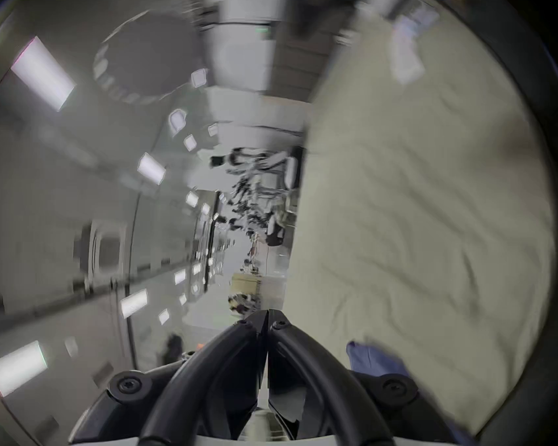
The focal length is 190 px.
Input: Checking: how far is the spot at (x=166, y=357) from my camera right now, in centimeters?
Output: The depth is 449.0 centimeters.
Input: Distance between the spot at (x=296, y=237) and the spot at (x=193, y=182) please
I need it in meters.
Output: It's about 6.078 meters.
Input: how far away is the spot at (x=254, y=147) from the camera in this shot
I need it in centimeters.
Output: The spot at (x=254, y=147) sits about 430.4 centimeters away.
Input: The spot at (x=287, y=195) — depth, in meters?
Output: About 1.720 meters from the camera.
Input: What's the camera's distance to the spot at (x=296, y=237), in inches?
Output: It's roughly 43.2 inches from the lens.
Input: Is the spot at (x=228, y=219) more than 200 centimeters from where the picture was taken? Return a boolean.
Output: True
